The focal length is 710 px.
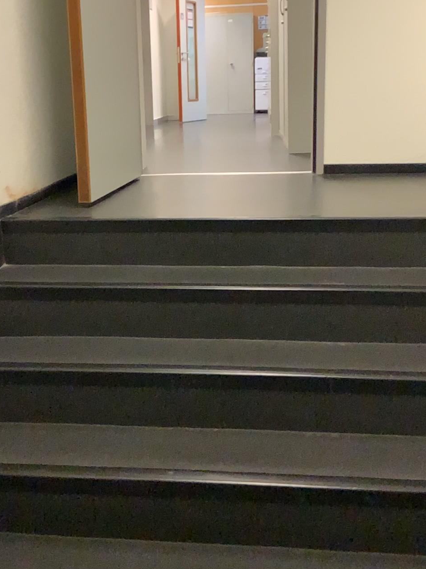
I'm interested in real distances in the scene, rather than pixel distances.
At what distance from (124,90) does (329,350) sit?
1518 mm

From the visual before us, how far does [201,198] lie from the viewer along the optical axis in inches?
117

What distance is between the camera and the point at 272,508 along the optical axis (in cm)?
180

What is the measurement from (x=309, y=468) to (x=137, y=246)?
993 mm

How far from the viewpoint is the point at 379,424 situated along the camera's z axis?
2001 mm

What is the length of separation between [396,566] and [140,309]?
1.03m

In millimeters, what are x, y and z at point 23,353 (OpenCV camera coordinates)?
(-566, 206, 2131)

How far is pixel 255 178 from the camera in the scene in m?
3.35

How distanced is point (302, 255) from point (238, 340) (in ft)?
1.37

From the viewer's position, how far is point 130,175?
3.09 m

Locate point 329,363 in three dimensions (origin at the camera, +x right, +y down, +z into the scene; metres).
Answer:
(0.33, 0.22, 2.06)

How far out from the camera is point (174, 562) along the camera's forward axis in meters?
1.75

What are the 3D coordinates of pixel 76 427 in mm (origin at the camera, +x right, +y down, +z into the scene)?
(-386, 404, 2051)

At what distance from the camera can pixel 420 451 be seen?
1925 millimetres

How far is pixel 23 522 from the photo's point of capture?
73.1 inches

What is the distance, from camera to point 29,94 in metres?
2.86

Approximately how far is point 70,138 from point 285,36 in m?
2.33

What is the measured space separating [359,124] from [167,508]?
7.55 feet
